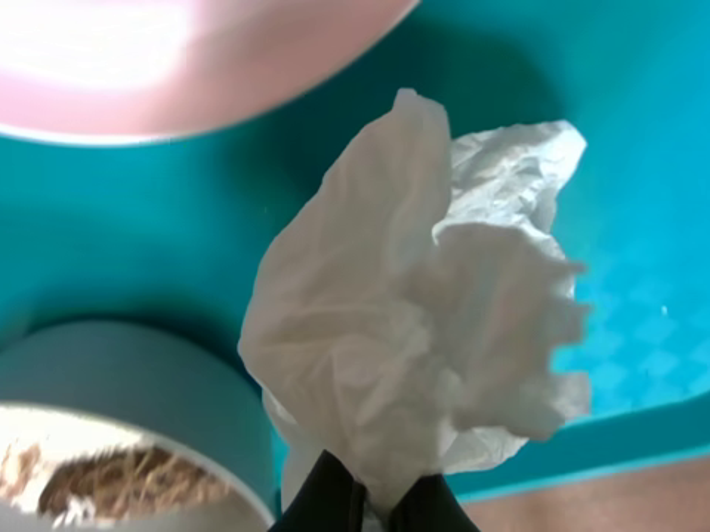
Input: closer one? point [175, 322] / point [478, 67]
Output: point [478, 67]
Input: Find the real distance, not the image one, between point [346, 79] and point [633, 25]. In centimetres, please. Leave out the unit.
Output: 6.7
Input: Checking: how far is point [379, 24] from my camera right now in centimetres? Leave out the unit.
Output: 8.7
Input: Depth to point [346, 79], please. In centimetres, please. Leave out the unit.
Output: 11.6
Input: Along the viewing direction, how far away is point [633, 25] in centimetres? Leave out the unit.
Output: 10.6
